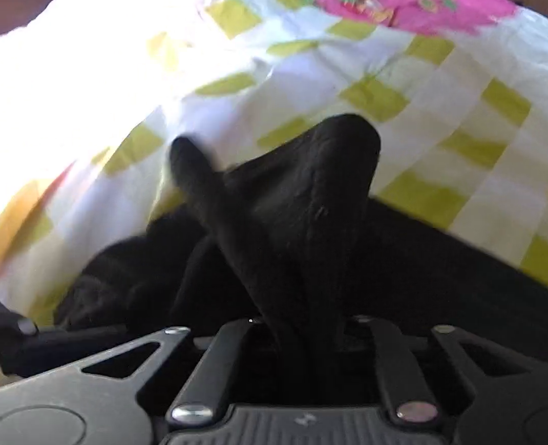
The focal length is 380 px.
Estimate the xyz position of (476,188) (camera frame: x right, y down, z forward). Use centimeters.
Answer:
(15.5, -2.5, 26.6)

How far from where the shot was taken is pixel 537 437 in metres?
0.04

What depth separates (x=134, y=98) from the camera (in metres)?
0.34

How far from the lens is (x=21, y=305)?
20.2 cm

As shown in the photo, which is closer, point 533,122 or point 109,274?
point 109,274

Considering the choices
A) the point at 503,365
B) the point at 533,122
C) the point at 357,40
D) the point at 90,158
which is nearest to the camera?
the point at 503,365

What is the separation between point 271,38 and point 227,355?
16.46 inches

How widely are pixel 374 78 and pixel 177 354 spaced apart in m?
0.37

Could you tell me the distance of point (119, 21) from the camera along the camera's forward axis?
403 mm

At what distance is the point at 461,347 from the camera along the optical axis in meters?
0.07

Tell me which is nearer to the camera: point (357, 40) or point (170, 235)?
point (170, 235)

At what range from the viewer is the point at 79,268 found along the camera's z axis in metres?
0.22

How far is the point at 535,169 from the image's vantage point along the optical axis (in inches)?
11.18

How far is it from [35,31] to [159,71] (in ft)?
0.93

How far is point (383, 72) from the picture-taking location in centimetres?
38.1

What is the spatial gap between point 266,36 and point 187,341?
41.7cm

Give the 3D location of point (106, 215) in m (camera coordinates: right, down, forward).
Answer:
(-0.118, -0.004, 0.251)

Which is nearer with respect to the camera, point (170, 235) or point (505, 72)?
point (170, 235)

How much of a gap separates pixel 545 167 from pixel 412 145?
134 mm

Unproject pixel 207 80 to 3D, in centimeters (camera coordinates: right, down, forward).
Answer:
(-6.8, -13.9, 35.6)

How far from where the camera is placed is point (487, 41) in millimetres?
570

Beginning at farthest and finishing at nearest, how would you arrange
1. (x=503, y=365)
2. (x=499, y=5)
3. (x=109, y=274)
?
(x=499, y=5) > (x=109, y=274) > (x=503, y=365)

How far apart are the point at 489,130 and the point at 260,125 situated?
22.7 centimetres
